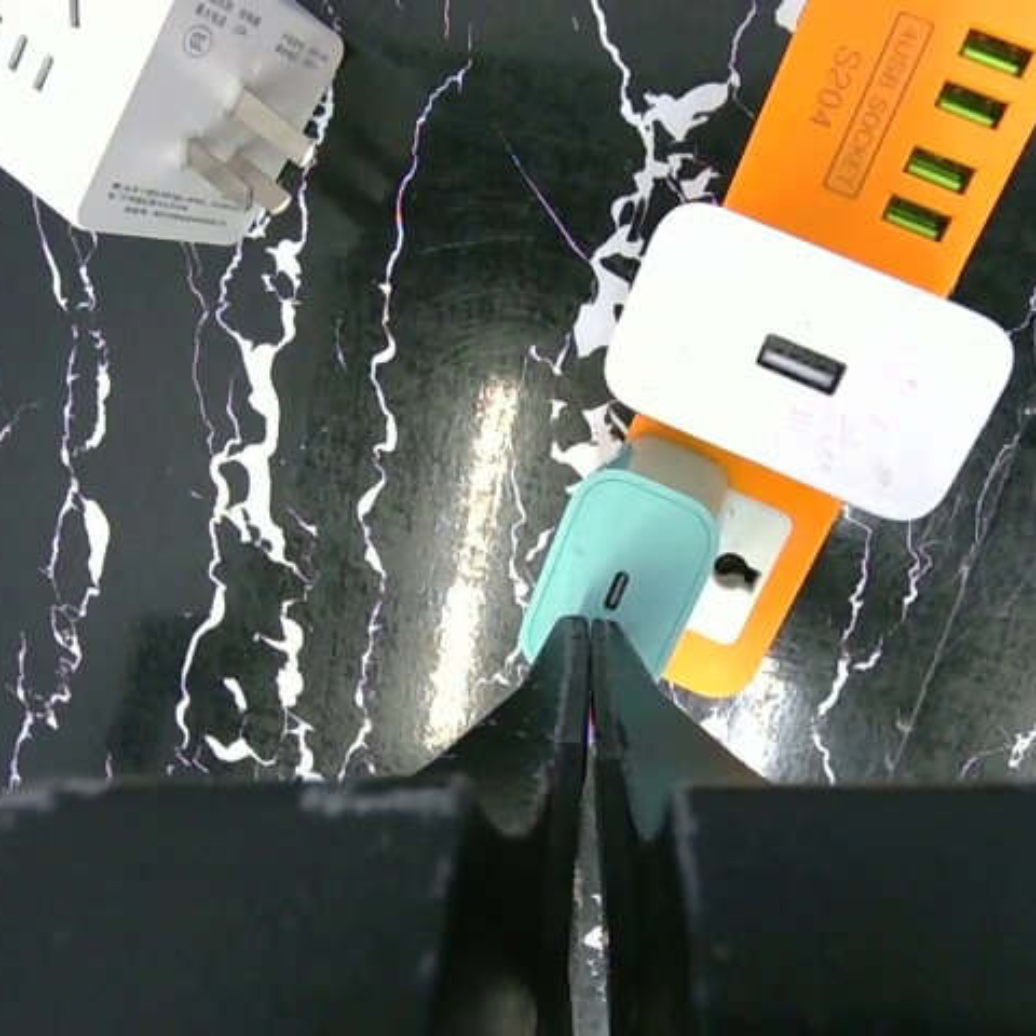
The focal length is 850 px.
At full length, the white square charger measures close to 5.4 cm.
The white square charger measures 3.1 cm across.
In the real scene, the orange multi-socket block at (x=933, y=130) and the teal adapter at (x=622, y=566) are separated by 10.1 cm, point to point.
